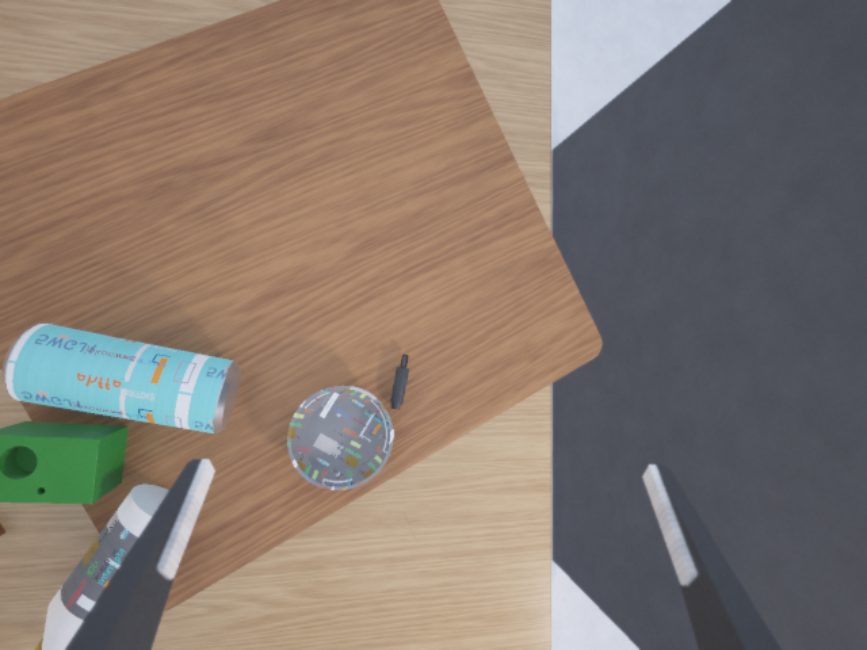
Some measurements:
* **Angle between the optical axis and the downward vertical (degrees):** 12
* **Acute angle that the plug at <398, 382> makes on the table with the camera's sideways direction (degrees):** 79
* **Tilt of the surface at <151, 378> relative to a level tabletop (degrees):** 16
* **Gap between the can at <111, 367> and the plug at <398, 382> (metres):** 0.12
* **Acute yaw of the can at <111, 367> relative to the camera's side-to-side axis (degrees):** 13
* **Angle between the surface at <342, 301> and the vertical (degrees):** 90
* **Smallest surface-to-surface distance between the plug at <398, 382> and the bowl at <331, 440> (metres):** 0.01
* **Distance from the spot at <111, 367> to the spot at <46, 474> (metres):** 0.08
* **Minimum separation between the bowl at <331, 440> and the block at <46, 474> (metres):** 0.12
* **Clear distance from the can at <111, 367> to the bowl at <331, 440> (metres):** 0.04
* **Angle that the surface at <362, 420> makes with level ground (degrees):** 0
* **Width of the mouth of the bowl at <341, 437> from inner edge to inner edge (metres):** 0.08
